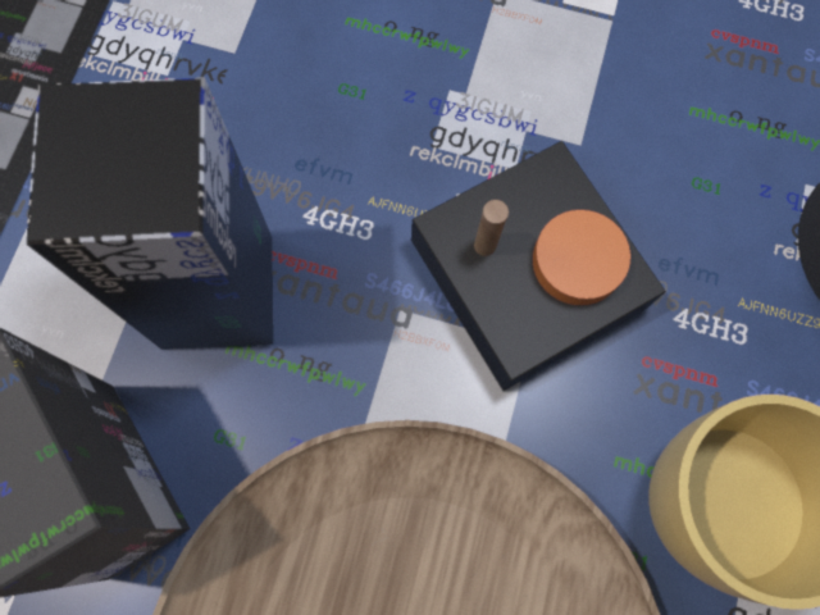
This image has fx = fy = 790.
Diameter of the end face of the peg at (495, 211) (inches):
0.3
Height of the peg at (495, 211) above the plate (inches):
1.3
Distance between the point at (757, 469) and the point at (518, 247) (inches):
4.8
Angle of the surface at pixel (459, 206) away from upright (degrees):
90
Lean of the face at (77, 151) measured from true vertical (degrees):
90
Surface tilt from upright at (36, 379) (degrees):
0
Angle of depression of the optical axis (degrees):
74
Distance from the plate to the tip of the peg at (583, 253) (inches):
0.4
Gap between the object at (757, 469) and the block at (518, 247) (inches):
1.8
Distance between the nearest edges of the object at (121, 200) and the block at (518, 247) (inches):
2.2
